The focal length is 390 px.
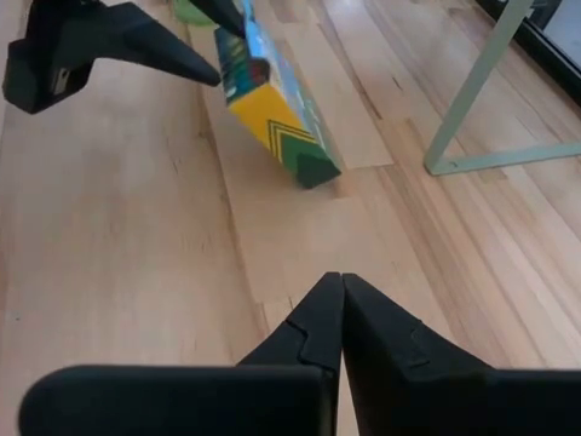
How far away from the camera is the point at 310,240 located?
257 millimetres

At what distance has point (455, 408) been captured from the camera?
4.0 centimetres

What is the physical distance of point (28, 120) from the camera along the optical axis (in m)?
0.284

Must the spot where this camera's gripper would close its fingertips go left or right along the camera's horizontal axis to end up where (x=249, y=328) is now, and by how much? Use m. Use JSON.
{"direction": "left", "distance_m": 0.038}

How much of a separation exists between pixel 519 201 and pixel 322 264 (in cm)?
18.1

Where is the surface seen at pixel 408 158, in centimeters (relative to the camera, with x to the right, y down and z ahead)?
(9.7, -4.9, 31.8)

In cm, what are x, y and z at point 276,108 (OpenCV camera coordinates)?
(-0.7, -6.1, 22.0)

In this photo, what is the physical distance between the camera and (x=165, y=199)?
261 mm

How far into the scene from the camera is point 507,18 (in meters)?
0.218

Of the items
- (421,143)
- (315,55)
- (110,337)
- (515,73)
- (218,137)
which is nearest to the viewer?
(110,337)

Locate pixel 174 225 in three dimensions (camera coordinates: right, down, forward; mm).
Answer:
(-72, 5, 250)

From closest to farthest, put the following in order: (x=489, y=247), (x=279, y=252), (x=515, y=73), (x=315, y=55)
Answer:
(x=279, y=252) → (x=489, y=247) → (x=315, y=55) → (x=515, y=73)

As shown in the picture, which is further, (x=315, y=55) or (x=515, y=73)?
(x=515, y=73)

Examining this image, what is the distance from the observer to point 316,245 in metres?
0.256

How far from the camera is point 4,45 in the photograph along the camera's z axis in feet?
1.075

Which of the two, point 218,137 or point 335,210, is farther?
point 218,137

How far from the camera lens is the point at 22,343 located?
19.9 cm

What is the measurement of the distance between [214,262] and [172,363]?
0.062 metres

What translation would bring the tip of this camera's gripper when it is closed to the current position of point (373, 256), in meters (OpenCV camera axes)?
(0.039, 0.006, 0.148)

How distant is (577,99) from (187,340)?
45.9 centimetres

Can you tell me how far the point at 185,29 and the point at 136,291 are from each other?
27.1 cm

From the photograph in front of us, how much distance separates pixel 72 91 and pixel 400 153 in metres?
0.238

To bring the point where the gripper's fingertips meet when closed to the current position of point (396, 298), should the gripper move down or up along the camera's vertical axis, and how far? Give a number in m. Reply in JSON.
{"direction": "down", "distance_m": 0.031}

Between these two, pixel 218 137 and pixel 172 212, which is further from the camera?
pixel 218 137

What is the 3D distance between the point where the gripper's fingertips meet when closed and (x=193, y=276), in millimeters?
144

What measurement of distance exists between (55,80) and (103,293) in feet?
0.394

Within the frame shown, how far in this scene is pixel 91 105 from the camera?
302 mm
